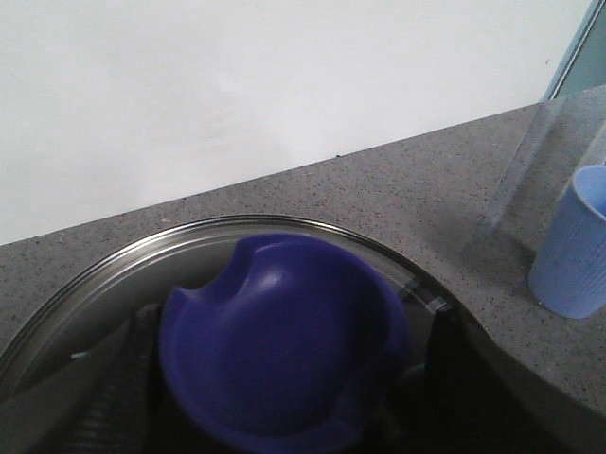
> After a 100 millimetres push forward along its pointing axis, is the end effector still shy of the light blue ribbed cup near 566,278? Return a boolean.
True
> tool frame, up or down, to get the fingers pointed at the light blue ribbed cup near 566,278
Down
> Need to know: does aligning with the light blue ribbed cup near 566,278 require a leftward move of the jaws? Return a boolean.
False
